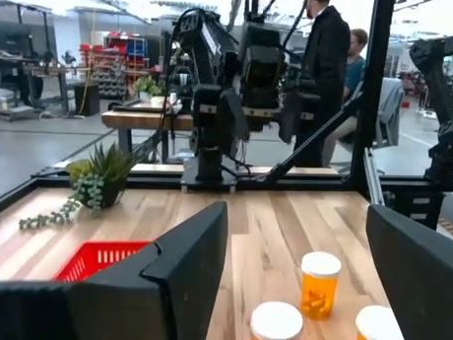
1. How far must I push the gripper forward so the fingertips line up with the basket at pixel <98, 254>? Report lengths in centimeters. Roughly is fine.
23
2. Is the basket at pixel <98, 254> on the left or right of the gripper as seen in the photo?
left
